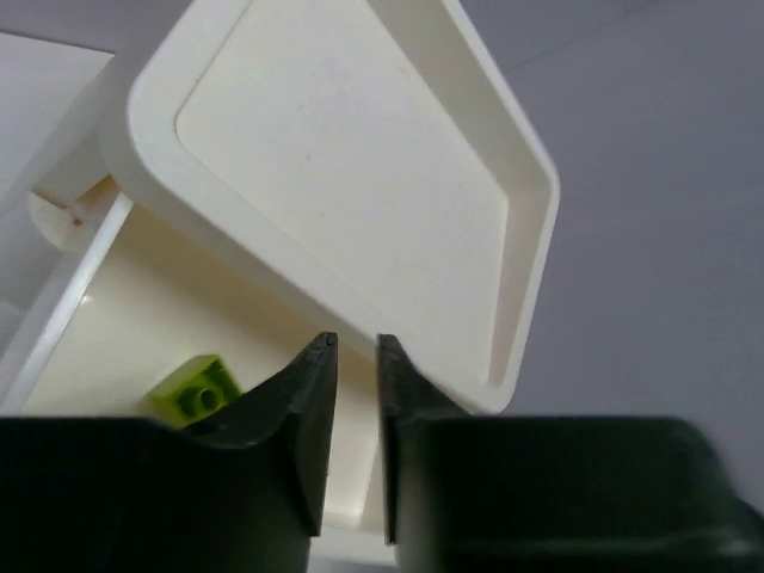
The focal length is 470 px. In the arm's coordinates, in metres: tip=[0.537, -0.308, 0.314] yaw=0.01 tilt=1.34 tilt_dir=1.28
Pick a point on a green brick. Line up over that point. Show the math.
Green brick: at (199, 388)
Where the gripper would land: (174, 373)
Gap right in the image ≈ 0.008 m
Gap up in the image ≈ -0.007 m
Image right, in the arm's axes = (cos(yaw), sin(yaw)) = (cos(0.01), sin(0.01)) = (1.000, 0.010)
Image up, in the arm's axes = (-sin(yaw), cos(yaw)) = (-0.010, 1.000)
Move = gap right * image right + gap up * image up = 0.008 * (1.000, 0.010) + (-0.007) * (-0.010, 1.000) = (0.008, -0.007) m
Goal = tip + move = (0.537, -0.308) + (0.008, -0.007) = (0.545, -0.315) m
Length of the move = sqrt(0.008^2 + (-0.007)^2) = 0.011 m
Lined up already (within 0.02 m)? 0.011 < 0.02, so yes
